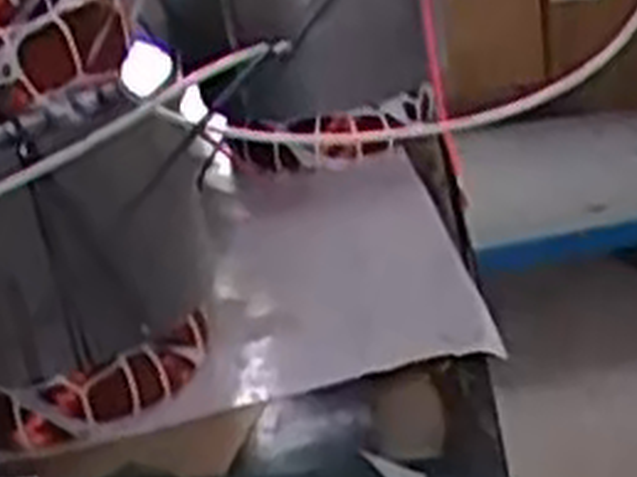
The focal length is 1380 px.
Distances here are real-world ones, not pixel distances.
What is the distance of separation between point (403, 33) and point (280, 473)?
0.361 meters

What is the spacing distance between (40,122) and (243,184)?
11.91 inches

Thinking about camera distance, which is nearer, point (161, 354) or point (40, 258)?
point (40, 258)

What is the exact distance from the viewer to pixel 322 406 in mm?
600

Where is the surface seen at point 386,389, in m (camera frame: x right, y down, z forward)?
(0.030, 0.066, 0.609)

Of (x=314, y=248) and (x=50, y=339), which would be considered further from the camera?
(x=314, y=248)

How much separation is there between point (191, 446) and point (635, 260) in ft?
6.277

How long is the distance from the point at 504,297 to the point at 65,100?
159.8 centimetres

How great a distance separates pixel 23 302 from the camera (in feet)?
1.837

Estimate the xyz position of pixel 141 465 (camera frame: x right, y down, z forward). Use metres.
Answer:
(-0.072, 0.092, 0.565)

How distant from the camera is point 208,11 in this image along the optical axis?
840 mm

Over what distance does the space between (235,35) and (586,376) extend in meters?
1.441

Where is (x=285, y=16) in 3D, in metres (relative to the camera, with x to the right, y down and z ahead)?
(-0.020, -0.134, 0.835)

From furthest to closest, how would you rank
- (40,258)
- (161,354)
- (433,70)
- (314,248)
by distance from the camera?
1. (433,70)
2. (314,248)
3. (161,354)
4. (40,258)

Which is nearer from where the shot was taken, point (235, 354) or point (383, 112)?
point (235, 354)

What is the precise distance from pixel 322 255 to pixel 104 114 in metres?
0.203

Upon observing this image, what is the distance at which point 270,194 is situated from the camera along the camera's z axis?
33.36 inches

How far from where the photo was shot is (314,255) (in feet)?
2.480

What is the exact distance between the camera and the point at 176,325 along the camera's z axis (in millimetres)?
638

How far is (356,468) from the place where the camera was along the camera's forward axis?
54.5cm

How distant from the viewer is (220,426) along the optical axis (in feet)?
1.943

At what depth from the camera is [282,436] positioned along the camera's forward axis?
0.578 meters

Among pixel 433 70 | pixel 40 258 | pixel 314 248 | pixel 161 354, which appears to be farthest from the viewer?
pixel 433 70
